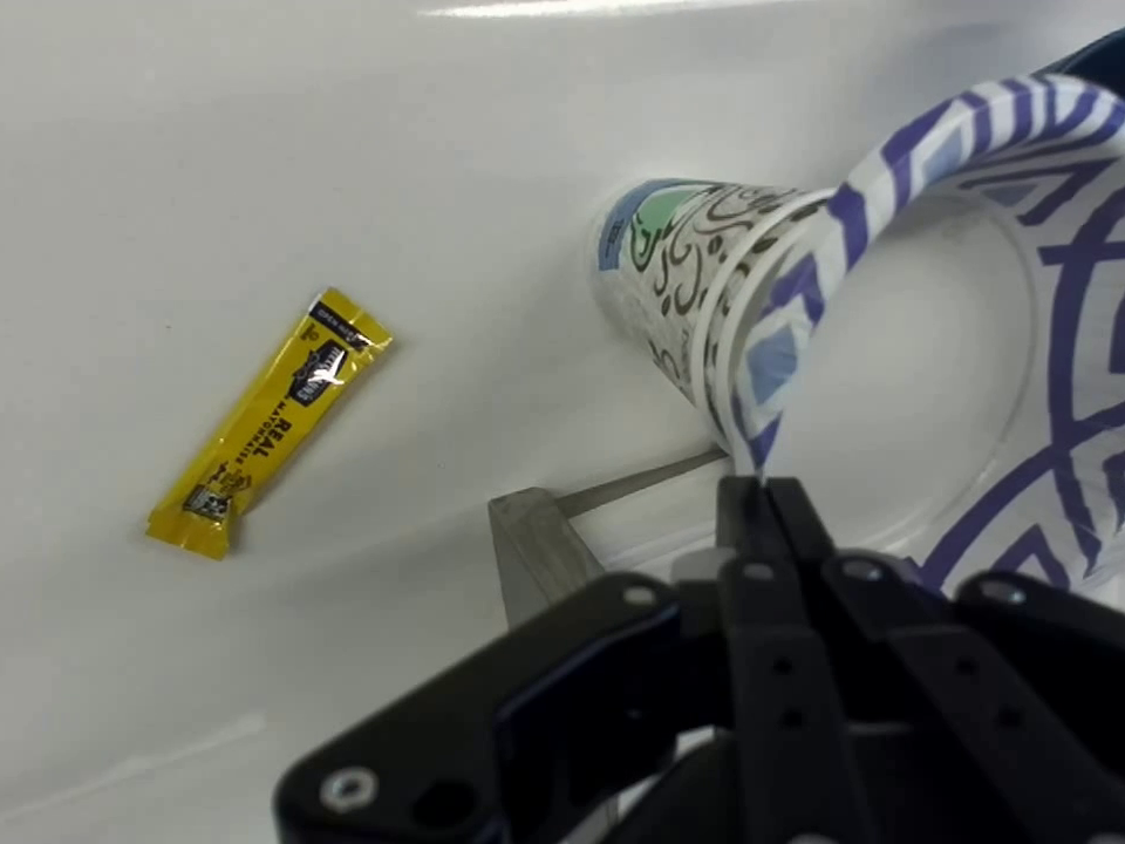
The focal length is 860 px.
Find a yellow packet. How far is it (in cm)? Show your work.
Position in the image: (264, 428)
Opposite edges: (176, 545), (362, 309)
Size in pixels = sqrt((362 - 176)**2 + (545 - 309)**2) = 300 px
Physical size ~ 10.9 cm
Distance = focal length * physical size / size in pixels = 860 * 10.9 / 300 = 31.2 cm
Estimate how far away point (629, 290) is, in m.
0.30
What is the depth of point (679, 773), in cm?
9.1
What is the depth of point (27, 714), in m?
0.32
